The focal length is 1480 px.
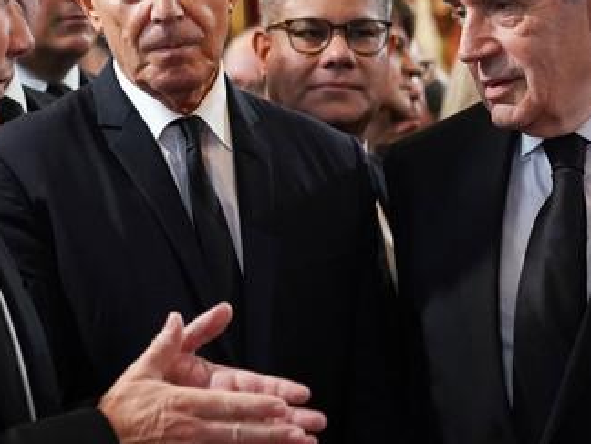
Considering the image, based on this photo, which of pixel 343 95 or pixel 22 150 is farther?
pixel 343 95

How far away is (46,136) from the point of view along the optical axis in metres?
2.49

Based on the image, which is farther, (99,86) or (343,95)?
(343,95)

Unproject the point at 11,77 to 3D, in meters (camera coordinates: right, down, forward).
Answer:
(-0.61, -0.31, 3.17)

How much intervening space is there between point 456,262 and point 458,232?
5 centimetres

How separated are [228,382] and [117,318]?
1.46 feet

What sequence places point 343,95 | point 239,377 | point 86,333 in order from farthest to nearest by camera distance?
1. point 343,95
2. point 86,333
3. point 239,377

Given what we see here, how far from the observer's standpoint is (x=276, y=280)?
2468mm

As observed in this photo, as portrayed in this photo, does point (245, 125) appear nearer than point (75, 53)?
Yes

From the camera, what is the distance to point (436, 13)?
8473mm

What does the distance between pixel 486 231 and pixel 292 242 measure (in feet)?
1.06

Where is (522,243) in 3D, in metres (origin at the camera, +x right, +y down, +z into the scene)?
(0.38, 0.04, 2.47)

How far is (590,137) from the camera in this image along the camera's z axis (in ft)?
8.05

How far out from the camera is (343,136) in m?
2.72

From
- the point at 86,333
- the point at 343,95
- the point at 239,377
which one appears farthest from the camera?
the point at 343,95

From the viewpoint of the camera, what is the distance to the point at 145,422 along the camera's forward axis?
1879mm

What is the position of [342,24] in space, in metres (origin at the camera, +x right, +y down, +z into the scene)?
(0.11, -0.46, 3.45)

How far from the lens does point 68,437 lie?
1850mm

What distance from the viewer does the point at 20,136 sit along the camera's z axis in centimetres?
250

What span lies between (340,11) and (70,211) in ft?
4.02

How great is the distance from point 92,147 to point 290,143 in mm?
363

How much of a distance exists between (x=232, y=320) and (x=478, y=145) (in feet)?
1.76

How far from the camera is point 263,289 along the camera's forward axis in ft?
8.05
